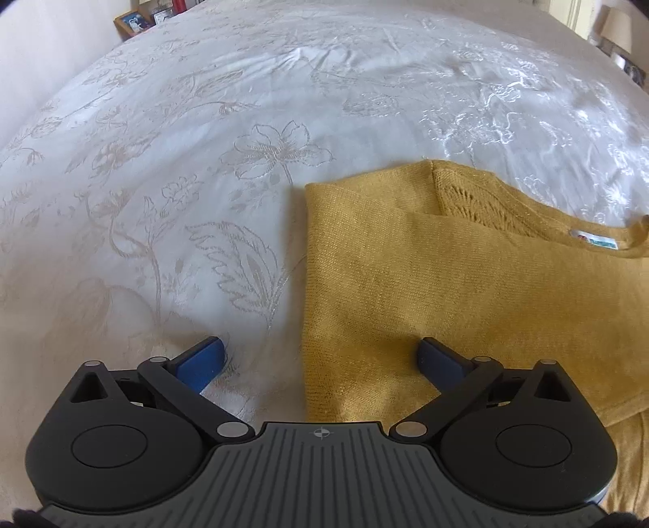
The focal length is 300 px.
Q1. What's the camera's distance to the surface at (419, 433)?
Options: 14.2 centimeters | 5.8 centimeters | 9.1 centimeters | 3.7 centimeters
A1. 5.8 centimeters

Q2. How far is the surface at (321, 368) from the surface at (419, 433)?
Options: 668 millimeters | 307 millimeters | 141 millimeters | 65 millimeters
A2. 65 millimeters

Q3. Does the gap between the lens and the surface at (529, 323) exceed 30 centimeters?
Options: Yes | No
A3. No

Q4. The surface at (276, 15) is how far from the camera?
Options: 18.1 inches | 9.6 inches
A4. 18.1 inches

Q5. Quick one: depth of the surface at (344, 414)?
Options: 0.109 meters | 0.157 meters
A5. 0.109 meters

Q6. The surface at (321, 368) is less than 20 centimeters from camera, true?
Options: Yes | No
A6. Yes

